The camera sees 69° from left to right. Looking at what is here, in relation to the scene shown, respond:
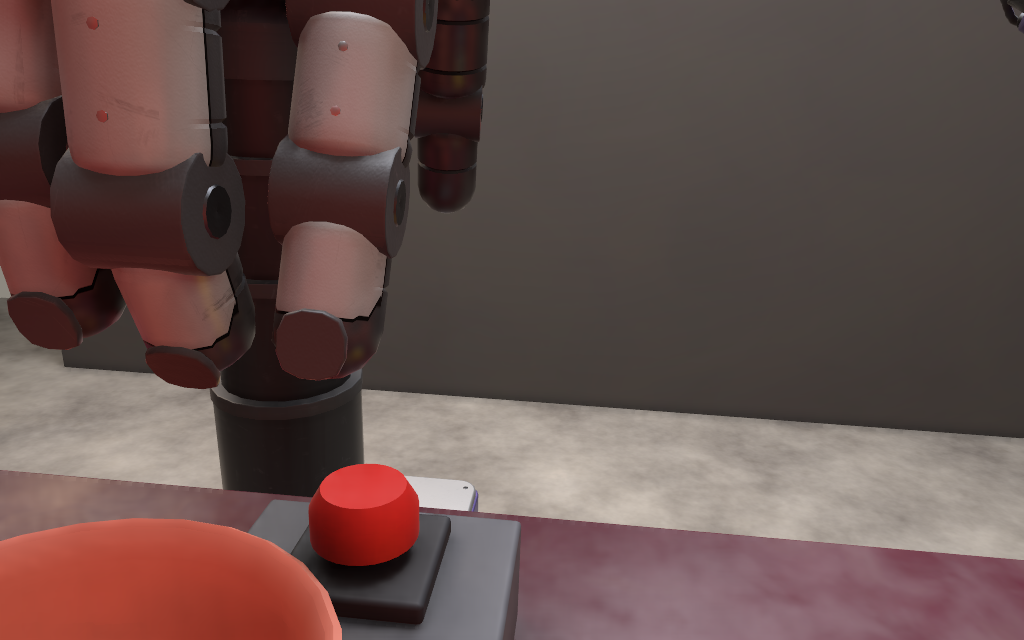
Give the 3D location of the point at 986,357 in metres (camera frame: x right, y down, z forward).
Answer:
(1.325, 0.105, 2.069)

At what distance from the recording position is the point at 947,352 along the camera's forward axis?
2.076 m

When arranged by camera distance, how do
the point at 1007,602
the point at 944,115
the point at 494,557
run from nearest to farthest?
the point at 494,557 → the point at 1007,602 → the point at 944,115

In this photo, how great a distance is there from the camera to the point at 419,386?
7.480 ft

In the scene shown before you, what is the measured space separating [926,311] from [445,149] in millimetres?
2080

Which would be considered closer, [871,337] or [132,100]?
[132,100]

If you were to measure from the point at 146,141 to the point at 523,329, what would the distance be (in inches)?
81.00

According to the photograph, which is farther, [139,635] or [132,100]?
[139,635]

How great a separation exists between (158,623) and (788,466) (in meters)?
1.929

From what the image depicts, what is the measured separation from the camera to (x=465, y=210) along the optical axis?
2.092 m

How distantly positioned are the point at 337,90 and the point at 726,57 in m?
1.943

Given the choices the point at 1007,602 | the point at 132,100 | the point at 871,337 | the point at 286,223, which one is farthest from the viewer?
the point at 871,337

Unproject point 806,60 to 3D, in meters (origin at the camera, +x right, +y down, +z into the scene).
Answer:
(0.747, -0.658, 1.879)

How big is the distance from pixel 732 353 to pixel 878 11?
0.952 meters

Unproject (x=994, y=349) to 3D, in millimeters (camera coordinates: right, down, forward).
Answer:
(1341, 82, 2060)

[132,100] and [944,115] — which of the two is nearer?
[132,100]

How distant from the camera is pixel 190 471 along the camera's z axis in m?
1.811

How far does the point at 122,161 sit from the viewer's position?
0.435ft

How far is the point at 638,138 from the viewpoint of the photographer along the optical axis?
1.982 m

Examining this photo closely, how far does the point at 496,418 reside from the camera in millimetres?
2142

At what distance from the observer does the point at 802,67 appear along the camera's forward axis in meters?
1.886

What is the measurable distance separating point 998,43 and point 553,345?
1.364 meters

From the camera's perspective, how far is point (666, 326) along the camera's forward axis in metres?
2.138
